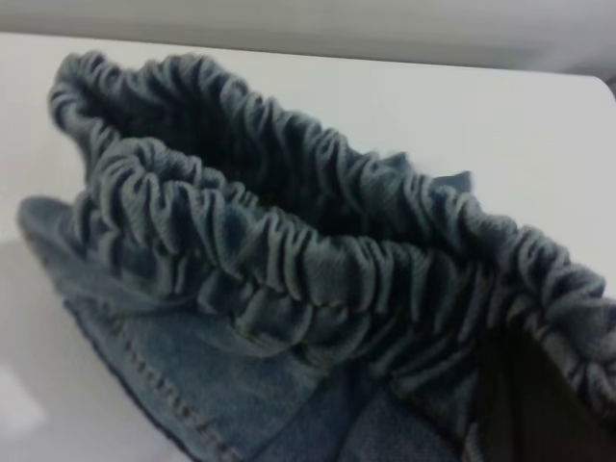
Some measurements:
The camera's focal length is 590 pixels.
Input: Can you tell how far the surface at (570, 17) is from the camera?
A: 655 millimeters B: 1337 millimeters
Output: A
Input: How far do you reckon the surface at (577, 377) is from the surface at (521, 166)?
A: 509 millimeters B: 342 millimeters
Output: A
Input: How far off is the surface at (492, 192) from whoever took this picture?
A: 356 millimeters B: 544 millimeters
Output: B
